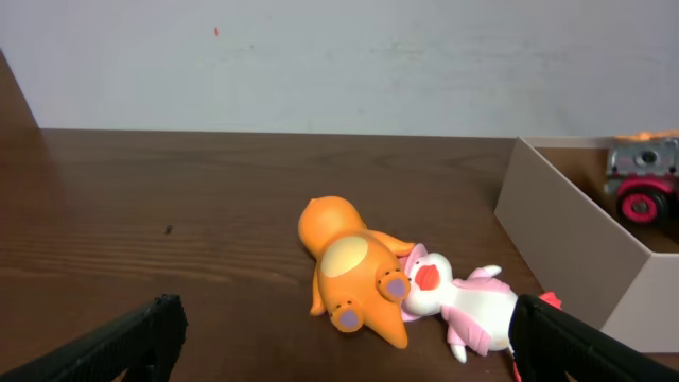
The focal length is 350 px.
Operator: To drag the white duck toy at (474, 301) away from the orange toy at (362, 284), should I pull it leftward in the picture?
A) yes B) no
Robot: B
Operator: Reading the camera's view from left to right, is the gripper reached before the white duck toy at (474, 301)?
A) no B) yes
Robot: B
